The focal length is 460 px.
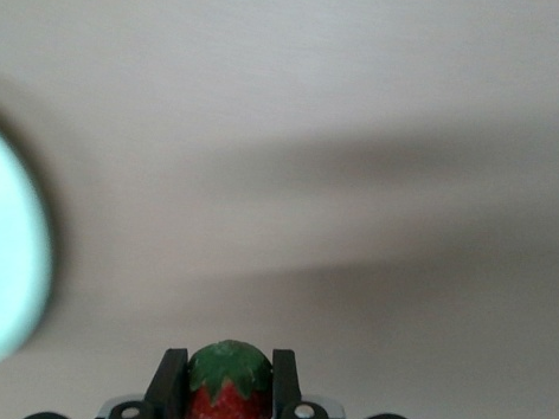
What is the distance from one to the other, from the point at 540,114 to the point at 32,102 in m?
0.281

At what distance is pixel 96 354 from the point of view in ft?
1.003

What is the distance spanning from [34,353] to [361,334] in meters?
0.224

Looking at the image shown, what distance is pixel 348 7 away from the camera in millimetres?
233

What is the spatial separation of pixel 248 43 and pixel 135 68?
2.59 inches

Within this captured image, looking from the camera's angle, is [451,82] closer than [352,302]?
Yes

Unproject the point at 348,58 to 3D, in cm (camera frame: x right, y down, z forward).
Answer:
(3.6, -7.8, 23.9)

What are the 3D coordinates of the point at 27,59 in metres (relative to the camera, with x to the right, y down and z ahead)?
(-0.148, -0.088, 0.260)

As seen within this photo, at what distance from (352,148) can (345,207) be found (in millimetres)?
33

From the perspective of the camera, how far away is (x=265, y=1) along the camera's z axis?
0.237m

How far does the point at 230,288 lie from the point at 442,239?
4.97 inches

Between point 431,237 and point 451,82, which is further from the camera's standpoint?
point 431,237

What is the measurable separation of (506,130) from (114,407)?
0.220 meters

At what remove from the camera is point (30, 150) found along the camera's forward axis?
0.898 ft

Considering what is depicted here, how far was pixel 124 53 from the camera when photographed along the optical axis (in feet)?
0.828

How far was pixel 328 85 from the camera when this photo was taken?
244 millimetres

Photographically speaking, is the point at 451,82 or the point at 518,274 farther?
the point at 518,274

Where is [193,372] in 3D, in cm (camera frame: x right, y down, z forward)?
(-2.8, 5.2, 14.7)

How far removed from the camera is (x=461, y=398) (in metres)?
0.281

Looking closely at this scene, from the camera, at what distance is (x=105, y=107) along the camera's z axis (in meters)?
0.261

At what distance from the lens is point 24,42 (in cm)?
25.7
